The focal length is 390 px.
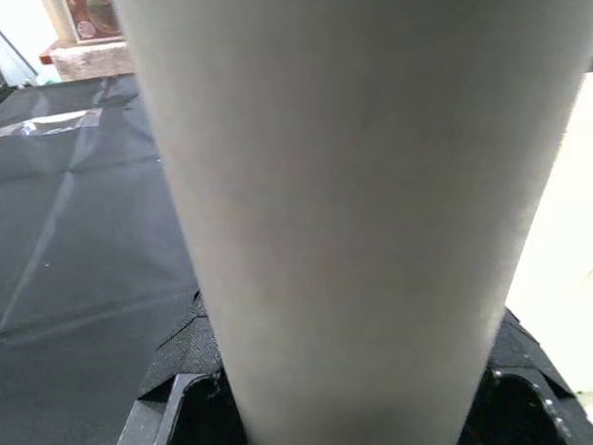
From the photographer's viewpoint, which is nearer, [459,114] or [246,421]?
[459,114]

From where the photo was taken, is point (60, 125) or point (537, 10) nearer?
point (537, 10)

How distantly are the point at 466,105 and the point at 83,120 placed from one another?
0.526m

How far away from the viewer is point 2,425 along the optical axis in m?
0.177

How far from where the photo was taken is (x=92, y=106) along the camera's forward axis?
51.0 centimetres

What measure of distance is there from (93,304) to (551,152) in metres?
0.247

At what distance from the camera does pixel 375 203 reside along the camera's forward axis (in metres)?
0.039

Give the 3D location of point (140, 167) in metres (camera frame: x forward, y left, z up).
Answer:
(0.363, 0.147, 0.052)

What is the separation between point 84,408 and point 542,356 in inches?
7.57

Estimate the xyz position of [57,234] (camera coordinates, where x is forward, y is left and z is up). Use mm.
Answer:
(291, 180, -9)

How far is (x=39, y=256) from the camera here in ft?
0.891

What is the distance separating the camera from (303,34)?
1.28 inches

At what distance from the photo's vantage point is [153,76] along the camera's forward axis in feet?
0.128

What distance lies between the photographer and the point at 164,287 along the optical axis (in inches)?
9.30

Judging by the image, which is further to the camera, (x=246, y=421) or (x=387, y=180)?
(x=246, y=421)

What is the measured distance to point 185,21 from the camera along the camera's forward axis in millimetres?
34

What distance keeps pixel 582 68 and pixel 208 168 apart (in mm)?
40

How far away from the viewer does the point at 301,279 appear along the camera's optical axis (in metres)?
0.044

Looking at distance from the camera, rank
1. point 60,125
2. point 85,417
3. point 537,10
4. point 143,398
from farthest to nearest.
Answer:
point 60,125
point 85,417
point 143,398
point 537,10

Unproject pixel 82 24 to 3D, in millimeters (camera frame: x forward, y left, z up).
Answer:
(895, 502, 466)

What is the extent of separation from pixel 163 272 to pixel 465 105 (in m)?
0.238

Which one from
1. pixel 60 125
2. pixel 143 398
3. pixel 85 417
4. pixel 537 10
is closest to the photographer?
pixel 537 10

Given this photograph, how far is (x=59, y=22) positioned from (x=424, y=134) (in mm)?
1108
